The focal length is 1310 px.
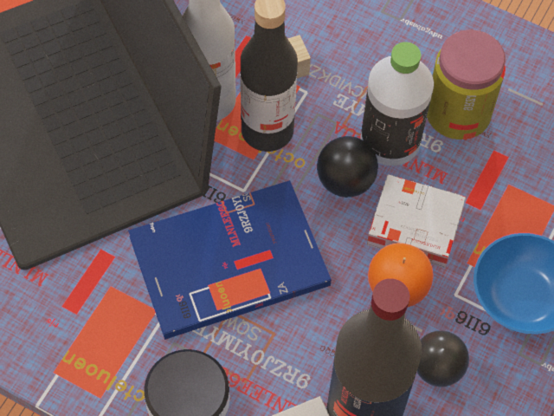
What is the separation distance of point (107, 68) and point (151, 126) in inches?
3.70

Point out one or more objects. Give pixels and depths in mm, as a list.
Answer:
- jar [466, 84]: 1384 mm
- box [416, 218]: 1403 mm

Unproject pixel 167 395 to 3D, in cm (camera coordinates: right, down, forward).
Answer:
(-10.8, 18.5, 130.0)

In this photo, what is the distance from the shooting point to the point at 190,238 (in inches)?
55.22

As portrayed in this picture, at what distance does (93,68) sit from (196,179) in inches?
7.63

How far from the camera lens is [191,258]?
1392 millimetres

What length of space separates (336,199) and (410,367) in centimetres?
33.6

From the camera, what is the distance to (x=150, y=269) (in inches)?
54.52

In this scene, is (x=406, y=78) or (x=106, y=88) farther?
(x=106, y=88)

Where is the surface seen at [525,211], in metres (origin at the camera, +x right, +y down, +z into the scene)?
(0.273, 0.003, 1.443)

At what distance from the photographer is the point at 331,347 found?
53.72 inches

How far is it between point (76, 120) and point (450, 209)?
0.427 metres

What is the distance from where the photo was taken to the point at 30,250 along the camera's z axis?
139.7 cm

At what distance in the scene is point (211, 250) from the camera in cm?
139.6

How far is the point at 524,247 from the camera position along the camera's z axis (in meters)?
1.401

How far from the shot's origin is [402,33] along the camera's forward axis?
155.0 cm

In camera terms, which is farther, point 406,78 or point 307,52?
point 307,52
